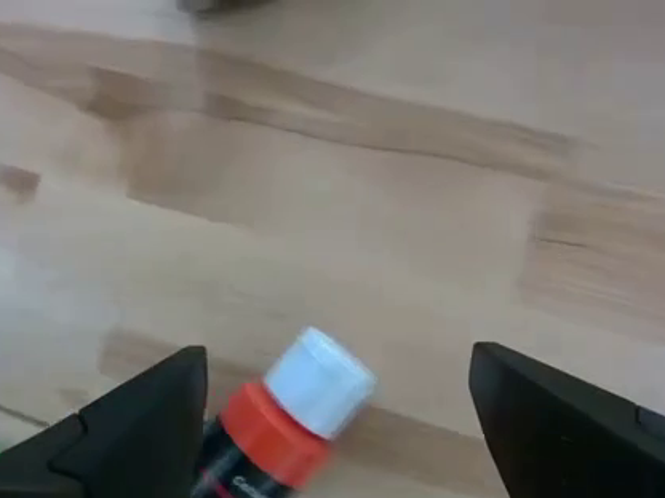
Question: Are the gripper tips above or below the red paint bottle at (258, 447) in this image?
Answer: above

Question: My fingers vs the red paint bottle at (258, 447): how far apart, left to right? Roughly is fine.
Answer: left: 1 inch

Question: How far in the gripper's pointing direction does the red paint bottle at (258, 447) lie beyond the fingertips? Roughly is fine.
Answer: 1 inch

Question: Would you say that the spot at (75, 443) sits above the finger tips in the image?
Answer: no

